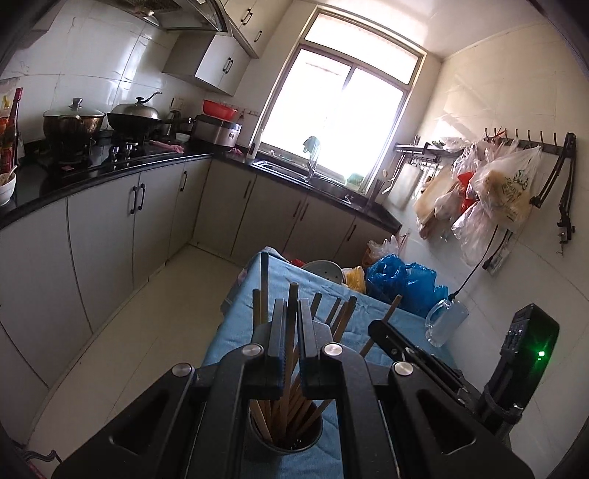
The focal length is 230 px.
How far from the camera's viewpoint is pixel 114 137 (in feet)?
2.43

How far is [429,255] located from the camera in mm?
1075

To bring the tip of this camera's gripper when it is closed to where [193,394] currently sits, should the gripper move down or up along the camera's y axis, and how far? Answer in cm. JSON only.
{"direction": "down", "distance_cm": 1.7}

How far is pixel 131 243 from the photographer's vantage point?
0.89 m

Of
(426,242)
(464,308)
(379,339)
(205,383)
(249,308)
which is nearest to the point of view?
(205,383)

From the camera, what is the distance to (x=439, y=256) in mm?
983

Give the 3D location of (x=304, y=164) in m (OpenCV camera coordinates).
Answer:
(0.114, -0.752, 1.994)

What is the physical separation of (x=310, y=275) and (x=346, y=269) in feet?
1.47

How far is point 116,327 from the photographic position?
84.2 centimetres

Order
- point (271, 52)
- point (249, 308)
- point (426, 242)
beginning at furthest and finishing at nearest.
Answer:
point (271, 52) > point (426, 242) > point (249, 308)

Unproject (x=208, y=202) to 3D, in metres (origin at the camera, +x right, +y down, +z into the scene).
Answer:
(-0.620, -0.323, 1.575)

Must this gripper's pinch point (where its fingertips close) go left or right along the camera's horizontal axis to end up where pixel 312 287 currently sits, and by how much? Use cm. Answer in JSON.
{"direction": "right", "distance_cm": 5.5}

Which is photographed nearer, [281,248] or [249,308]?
[249,308]

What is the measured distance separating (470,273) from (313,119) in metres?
1.78

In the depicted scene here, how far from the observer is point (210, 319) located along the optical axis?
1.19 meters

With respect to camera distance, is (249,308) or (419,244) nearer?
(249,308)

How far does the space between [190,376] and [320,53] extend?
7.921ft

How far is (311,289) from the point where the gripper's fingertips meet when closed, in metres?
0.48

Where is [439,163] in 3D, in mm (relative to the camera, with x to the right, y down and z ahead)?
(950, -532, 1161)

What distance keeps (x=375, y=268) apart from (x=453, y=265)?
1.291 feet

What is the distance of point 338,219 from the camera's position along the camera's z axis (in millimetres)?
1540

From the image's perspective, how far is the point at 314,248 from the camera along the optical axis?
5.390 ft

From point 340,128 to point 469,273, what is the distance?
5.450 feet

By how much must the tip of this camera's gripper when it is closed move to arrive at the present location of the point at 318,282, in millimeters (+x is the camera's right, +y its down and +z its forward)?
(75, 68, 512)

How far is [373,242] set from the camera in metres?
1.44

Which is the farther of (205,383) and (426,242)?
(426,242)

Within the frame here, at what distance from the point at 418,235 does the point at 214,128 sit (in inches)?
58.84
